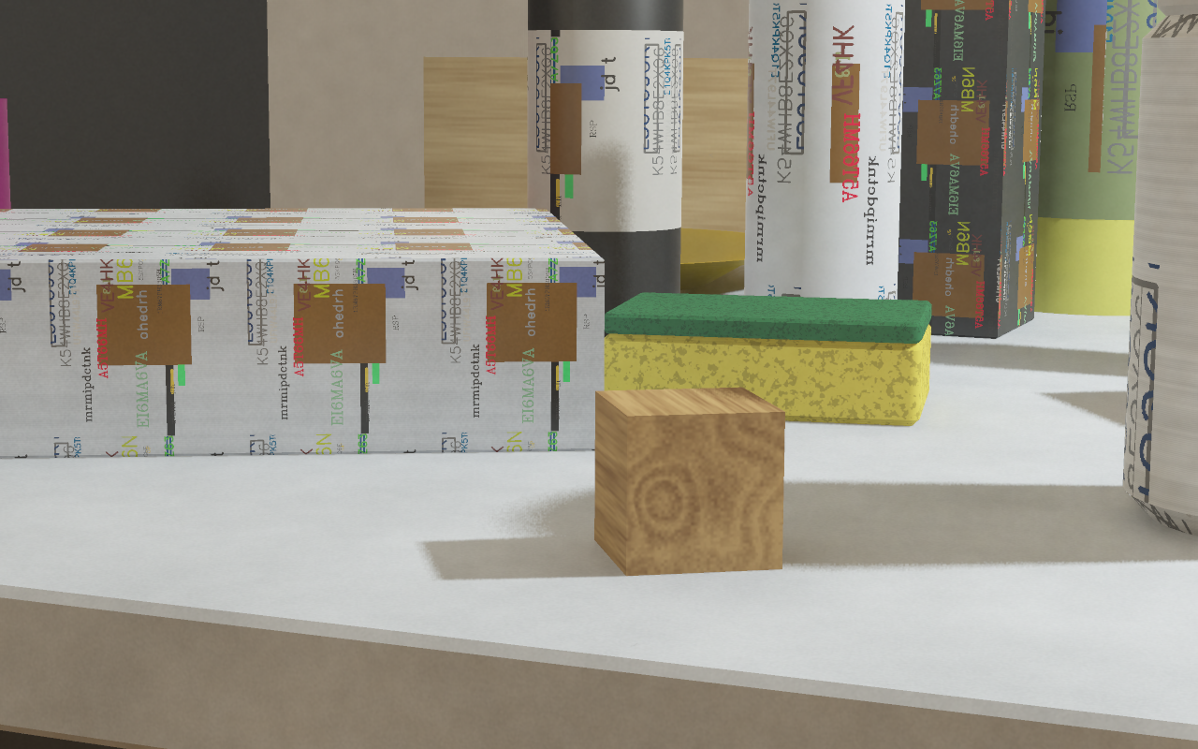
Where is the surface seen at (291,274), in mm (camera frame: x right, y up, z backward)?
(-80, 26, -541)

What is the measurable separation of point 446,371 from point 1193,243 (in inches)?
7.81

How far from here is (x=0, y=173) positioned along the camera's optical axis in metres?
0.76

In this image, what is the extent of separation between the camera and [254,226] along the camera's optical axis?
64.8 cm

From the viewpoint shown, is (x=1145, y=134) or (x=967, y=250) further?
(x=967, y=250)

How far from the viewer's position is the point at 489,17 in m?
4.04

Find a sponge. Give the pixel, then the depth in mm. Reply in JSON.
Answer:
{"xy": [779, 352], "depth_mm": 601}

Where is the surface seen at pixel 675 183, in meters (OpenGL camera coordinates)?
(0.029, 0.073, -0.798)

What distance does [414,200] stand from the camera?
413.9 centimetres

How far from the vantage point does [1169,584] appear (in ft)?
1.37

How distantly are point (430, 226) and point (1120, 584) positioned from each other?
0.30 m

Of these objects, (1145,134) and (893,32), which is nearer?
(1145,134)

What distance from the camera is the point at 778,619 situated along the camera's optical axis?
38.9 centimetres

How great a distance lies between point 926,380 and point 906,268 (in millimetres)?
179

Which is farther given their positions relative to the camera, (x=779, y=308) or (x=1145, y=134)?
(x=779, y=308)

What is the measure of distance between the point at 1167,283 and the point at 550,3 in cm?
37.4

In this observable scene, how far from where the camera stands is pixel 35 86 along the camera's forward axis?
1.18 m

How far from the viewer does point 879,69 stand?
0.69 metres
